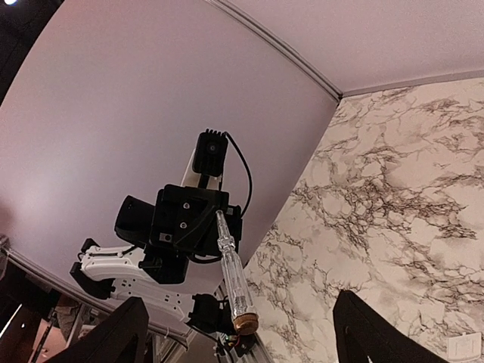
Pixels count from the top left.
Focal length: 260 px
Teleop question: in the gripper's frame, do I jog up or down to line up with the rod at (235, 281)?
down
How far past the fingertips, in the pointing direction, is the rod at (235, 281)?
0.042 meters
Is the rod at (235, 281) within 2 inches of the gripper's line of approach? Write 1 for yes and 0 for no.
1
